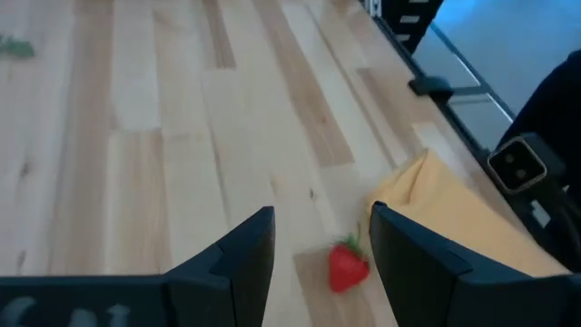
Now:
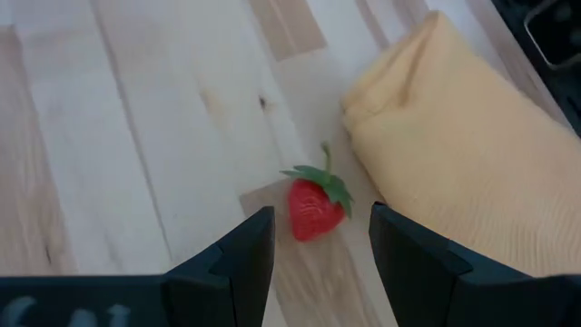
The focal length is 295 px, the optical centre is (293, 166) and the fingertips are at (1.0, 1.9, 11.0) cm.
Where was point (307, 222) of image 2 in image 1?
[341, 277]
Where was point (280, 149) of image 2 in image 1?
[323, 226]
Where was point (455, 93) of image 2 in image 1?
[442, 200]
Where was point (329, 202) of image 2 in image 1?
[358, 262]
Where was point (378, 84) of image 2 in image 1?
[390, 188]
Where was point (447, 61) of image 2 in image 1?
[436, 179]
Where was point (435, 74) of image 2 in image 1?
[428, 186]
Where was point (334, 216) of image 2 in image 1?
[361, 273]
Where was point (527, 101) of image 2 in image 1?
[494, 212]
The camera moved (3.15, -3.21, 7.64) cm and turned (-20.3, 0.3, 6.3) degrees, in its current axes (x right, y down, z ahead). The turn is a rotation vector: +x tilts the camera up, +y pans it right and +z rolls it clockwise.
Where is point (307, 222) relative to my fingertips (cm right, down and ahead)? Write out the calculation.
Match in image 1: (341, 277)
Lens distortion: small
Without the rotation = (341, 277) rotated by (20.3, -0.3, -6.3) degrees = (342, 162)
Shift in y = 162 − 222 = -60 px
Pixels from centre = 162 − 166 = -4 px
Depth = (focal length × move down − pixels from centre × move ahead) ÷ shift = (295 × (-3.21) − (-4) × 7.64) ÷ (-60) = (-946.95 − (-30.56)) ÷ (-60) = -916.39 ÷ (-60) = 15.3 cm
Right of the camera = (x − centre x) × depth ÷ focal length = (307 − 293) × 15.3 ÷ 295 = 0.7 cm
Down from the camera = (y − centre y) × depth ÷ focal length = (222 − 166) × 15.3 ÷ 295 = 2.9 cm
Offset = (right, down, depth) − fingertips = (0.7, 2.9, 15.3) − (1.0, 1.9, 11.0) = (-0.3, 1.0, 4.3) cm
Would closing now pinch that exact spot? no
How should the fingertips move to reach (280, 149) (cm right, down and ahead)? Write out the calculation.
Match in image 1: (323, 226)
Lens distortion: small
Without the rotation = (323, 226) rotated by (20.3, -0.3, -6.3) degrees = (322, 117)
Shift in x = 322 − 280 = 42 px
Pixels from centre = 322 − 293 = 29 px
Depth = (focal length × move right − pixels from centre × move ahead) ÷ shift = (295 × 3.15 − 29 × 7.64) ÷ 42 = (929.25 − 221.56) ÷ 42 = 707.69 ÷ 42 = 16.8 cm
Right of the camera = (x − centre x) × depth ÷ focal length = (280 − 293) × 16.8 ÷ 295 = -0.7 cm
Down from the camera = (y − centre y) × depth ÷ focal length = (149 − 166) × 16.8 ÷ 295 = -1.0 cm
Offset = (right, down, depth) − fingertips = (-0.7, -1.0, 16.8) − (1.0, 1.9, 11.0) = (-1.7, -2.9, 5.8) cm
Would closing now pinch that exact spot? no
